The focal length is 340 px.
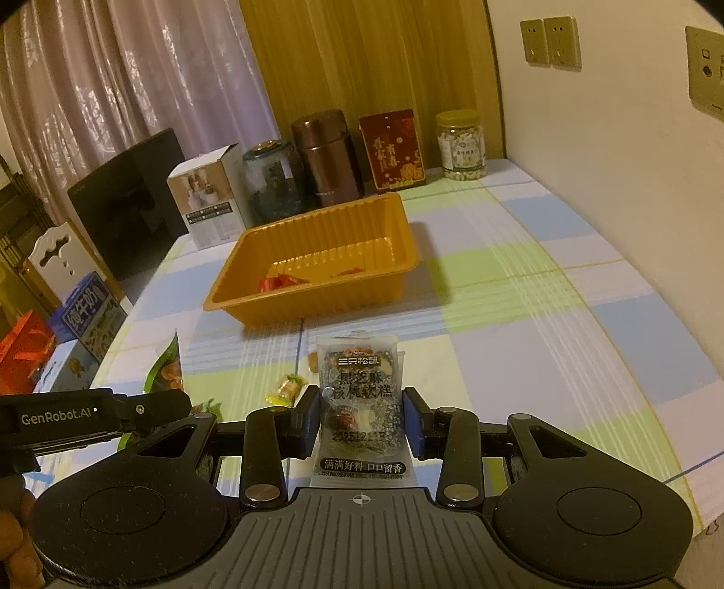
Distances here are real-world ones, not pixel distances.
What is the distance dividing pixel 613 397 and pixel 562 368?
2.46 inches

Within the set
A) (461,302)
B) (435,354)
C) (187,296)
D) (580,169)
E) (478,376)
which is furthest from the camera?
(187,296)

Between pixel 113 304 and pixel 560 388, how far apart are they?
1170mm

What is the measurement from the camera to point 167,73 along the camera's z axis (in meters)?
1.095

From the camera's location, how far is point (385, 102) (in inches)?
24.46

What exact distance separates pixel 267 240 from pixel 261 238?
0.42 inches

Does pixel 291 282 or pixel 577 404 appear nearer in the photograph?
pixel 577 404

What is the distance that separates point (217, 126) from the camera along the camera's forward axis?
1.325 metres

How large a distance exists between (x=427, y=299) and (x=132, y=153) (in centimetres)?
85.4

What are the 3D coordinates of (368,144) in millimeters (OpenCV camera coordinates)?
(10, -326, 598)

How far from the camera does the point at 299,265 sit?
0.539 metres

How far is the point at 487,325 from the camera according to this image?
35.6cm

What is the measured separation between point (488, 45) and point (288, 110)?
0.468 m

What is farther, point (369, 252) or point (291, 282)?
point (369, 252)

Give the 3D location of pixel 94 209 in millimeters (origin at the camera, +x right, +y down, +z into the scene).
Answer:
(-822, -318, 756)

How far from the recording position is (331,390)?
0.450 feet

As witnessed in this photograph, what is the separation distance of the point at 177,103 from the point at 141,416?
1.712m

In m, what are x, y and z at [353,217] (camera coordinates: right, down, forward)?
(-0.016, -0.153, 0.524)

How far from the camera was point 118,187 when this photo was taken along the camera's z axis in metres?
0.726

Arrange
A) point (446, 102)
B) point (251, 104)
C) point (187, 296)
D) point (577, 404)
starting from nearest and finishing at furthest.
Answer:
point (577, 404)
point (187, 296)
point (446, 102)
point (251, 104)

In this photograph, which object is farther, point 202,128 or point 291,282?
point 202,128

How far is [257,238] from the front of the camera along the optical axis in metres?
0.543

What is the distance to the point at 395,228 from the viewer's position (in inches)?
18.50
